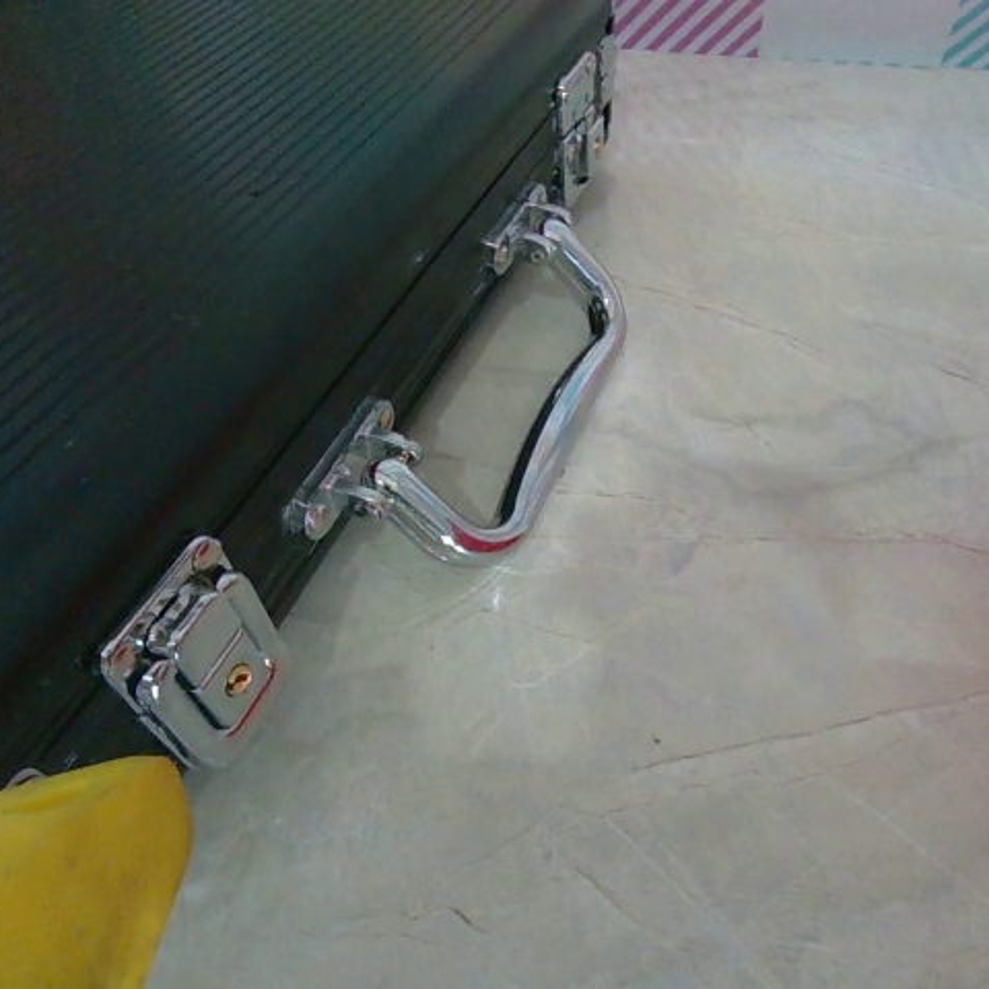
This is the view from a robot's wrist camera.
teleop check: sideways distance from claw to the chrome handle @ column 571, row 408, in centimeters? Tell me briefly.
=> 0.3 centimetres left.
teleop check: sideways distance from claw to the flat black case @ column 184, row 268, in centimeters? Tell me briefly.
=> 7.6 centimetres left.
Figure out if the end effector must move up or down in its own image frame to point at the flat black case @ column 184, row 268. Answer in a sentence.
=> Shift up, then it points at the flat black case @ column 184, row 268.
